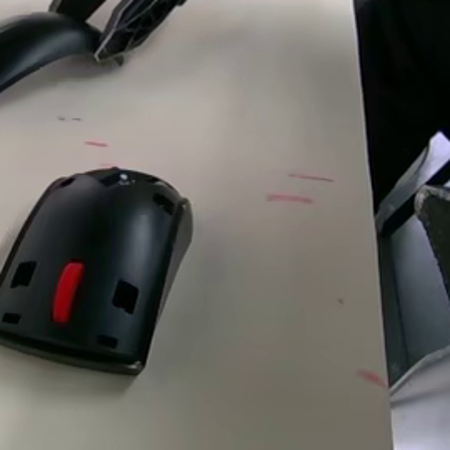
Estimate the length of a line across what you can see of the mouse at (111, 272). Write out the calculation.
True size ≈ 5.8 cm
Endpoints: (18, 239), (166, 292)
Size in the image = √((166 − 18)² + (292 − 239)²) = 157 px
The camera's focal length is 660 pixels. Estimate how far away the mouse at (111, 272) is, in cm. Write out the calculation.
Distance = focal length × true size / size in the image = 660 × 5.8 / 157 = 24.4 cm
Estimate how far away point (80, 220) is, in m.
0.238
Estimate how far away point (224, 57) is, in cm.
42.2
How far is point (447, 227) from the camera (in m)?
0.097
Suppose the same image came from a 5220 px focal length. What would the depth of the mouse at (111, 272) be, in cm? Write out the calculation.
Distance = focal length × true size / size in the image = 5220 × 5.8 / 157 = 192.8 cm
